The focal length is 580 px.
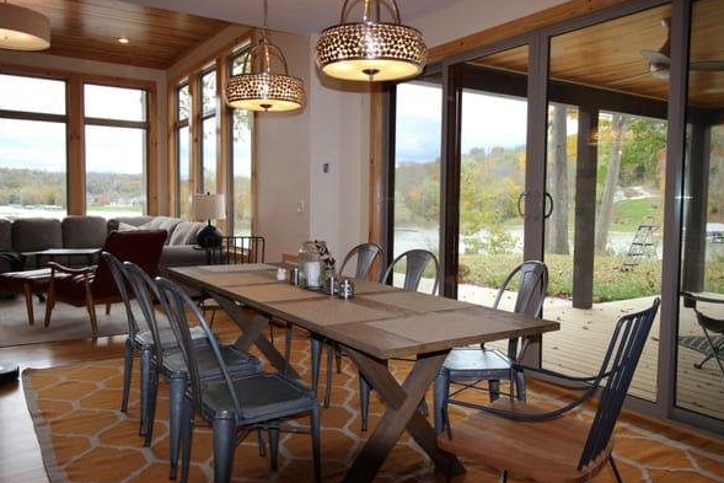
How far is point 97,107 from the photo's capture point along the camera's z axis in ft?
30.3

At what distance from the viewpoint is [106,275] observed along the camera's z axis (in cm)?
488

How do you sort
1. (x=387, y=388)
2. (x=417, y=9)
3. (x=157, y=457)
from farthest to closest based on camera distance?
(x=417, y=9)
(x=157, y=457)
(x=387, y=388)

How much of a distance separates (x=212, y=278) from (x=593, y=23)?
2.65 m

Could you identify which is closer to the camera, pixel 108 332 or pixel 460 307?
pixel 460 307

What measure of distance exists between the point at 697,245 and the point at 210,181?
6490 millimetres

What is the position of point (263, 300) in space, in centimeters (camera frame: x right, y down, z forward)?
(-43, 26, 254)

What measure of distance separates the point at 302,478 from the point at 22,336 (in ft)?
11.9

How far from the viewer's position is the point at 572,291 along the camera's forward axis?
12.0 feet

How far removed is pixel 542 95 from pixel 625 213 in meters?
0.94

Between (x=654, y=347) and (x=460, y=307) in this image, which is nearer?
(x=460, y=307)

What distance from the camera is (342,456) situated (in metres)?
2.64

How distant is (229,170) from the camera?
7.41 meters

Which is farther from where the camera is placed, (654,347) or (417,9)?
(417,9)

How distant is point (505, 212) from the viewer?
4072 millimetres

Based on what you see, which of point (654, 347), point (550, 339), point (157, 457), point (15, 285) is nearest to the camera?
point (157, 457)

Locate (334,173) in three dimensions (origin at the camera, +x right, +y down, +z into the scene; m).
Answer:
(-0.26, -0.65, 5.61)

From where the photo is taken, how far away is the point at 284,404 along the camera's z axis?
2.07 meters

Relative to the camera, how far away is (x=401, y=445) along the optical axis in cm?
278

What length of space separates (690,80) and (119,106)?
870 cm

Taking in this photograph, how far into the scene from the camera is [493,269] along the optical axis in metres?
4.23

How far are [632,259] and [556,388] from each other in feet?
3.15

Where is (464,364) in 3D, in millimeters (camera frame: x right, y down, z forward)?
(452, 544, 2574)
